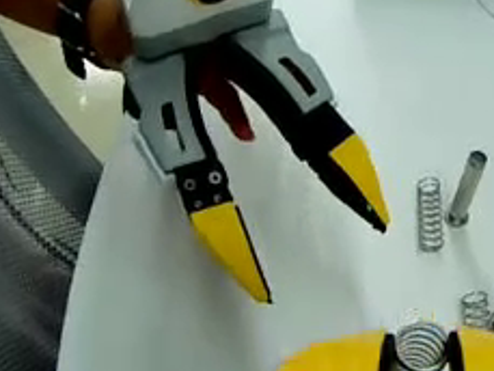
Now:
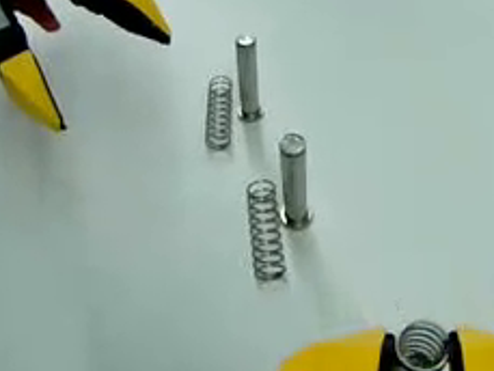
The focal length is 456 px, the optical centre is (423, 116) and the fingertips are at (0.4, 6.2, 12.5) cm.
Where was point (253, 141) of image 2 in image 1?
[461, 246]
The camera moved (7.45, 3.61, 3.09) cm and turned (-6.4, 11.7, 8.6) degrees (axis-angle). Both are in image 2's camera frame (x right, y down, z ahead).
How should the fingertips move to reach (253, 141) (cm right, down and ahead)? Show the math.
Same point in image 1: (461, 246)
Lens distortion: too large to triangulate
Depth: about 25.5 cm
Right of the camera: about -10.0 cm
Down from the camera: about 1.4 cm
From the fingertips = (right, down, depth) - fingertips = (-10.0, 1.4, 25.5) - (0.4, 6.2, 12.5) = (-10.4, -4.8, 13.0) cm
Between the fingers? no
